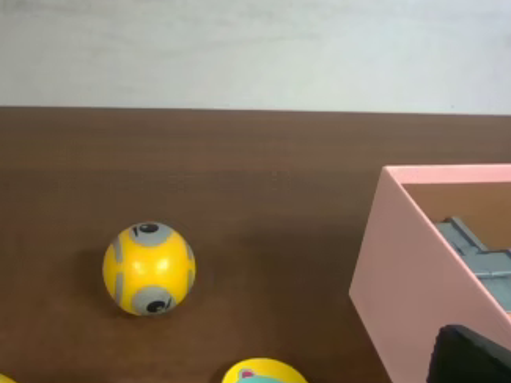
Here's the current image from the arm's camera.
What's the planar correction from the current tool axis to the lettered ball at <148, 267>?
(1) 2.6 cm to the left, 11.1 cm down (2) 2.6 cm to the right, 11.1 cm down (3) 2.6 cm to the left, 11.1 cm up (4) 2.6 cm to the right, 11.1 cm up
1
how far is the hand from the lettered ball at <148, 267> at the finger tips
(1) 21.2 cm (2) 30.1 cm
1
